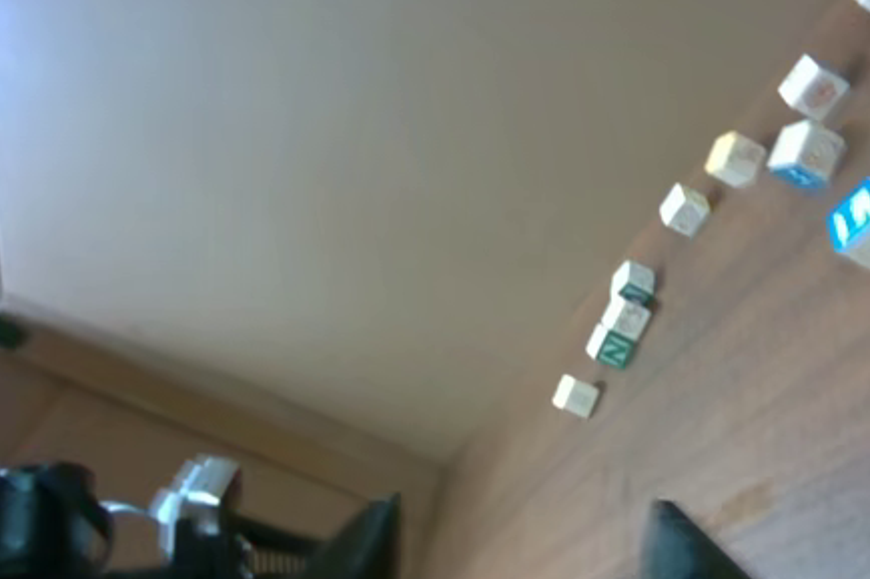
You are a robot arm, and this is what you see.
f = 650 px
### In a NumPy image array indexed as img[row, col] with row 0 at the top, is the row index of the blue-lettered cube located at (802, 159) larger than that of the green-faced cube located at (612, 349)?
no

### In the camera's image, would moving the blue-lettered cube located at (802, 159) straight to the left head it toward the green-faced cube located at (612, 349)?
yes

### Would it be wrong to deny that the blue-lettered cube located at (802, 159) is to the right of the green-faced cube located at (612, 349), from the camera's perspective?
yes

